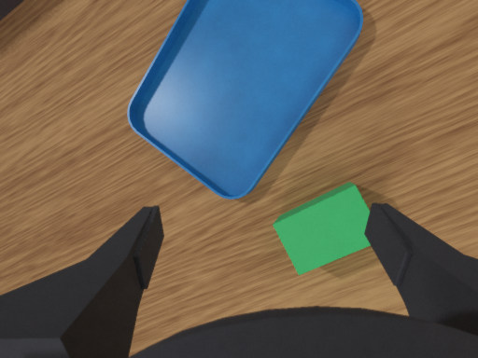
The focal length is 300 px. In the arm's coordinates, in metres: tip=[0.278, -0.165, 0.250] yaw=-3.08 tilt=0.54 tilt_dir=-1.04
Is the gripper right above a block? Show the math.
Block: at (324, 228)
Where the gripper would land: (298, 186)
Offset right in the picture: about 0.024 m
Offset up in the picture: about -0.032 m
Picture right, in the arm's axes = (cos(yaw), sin(yaw)) = (cos(-3.08), sin(-3.08)) = (-0.998, -0.062)
Picture up, in the arm's axes = (-sin(yaw), cos(yaw)) = (0.062, -0.998)
Move = offset right * picture right + offset up * picture up = 0.024 * (-0.998, -0.062) + (-0.032) * (0.062, -0.998) = (-0.026, 0.030) m
Goal = tip + move = (0.278, -0.165) + (-0.026, 0.030) = (0.252, -0.135) m
Distance to move = sqrt((-0.026)^2 + 0.030^2) = 0.040 m
Lined up (within 0.02 m)? 0.040 >= 0.02, so no
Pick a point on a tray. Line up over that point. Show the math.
Tray: at (240, 83)
Where the gripper would land: (298, 186)
Offset right in the picture: about -0.058 m
Offset up in the picture: about 0.107 m
Picture right, in the arm's axes = (cos(yaw), sin(yaw)) = (cos(-3.08), sin(-3.08)) = (-0.998, -0.062)
Picture up, in the arm's axes = (-sin(yaw), cos(yaw)) = (0.062, -0.998)
Move = offset right * picture right + offset up * picture up = -0.058 * (-0.998, -0.062) + 0.107 * (0.062, -0.998) = (0.065, -0.103) m
Goal = tip + move = (0.278, -0.165) + (0.065, -0.103) = (0.343, -0.268) m
Distance to move = sqrt(0.065^2 + (-0.103)^2) = 0.122 m
Already lined up (within 0.02 m)? 0.122 >= 0.02, so no
